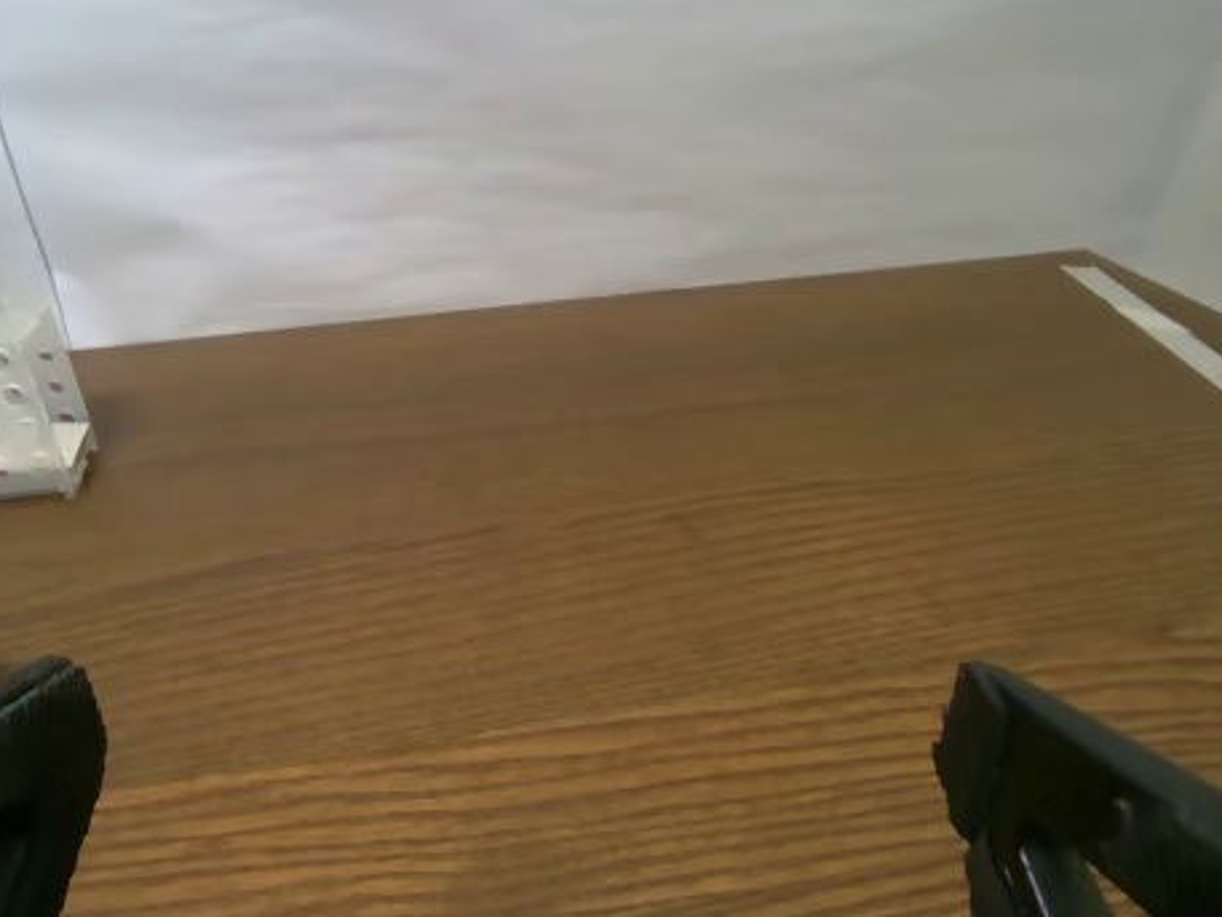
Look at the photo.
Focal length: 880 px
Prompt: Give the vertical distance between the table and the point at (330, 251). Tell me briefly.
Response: The point at (330, 251) is 5.3 cm above the table.

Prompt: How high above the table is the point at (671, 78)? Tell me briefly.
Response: The point at (671, 78) is 14.9 cm above the table.

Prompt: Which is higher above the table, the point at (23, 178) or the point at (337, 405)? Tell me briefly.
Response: The one that's higher is the point at (23, 178).

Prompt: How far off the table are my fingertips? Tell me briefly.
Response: To bring its tips level with the table, the hand must descend 17.3 cm.

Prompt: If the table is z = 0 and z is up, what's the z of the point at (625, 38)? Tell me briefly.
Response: Relative to the table, the height of the point at (625, 38) is 17.6 cm.

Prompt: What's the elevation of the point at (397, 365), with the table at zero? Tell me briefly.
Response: Relative to the table, the height of the point at (397, 365) is 0.0 cm.

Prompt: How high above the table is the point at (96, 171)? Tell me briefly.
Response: Measured up from the table, the point at (96, 171) is at 11.8 cm.

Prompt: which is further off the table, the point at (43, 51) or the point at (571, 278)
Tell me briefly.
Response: Of the point at (43, 51) and the point at (571, 278), the point at (43, 51) is higher.

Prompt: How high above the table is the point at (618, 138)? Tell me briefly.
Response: The point at (618, 138) is 11.4 cm above the table.

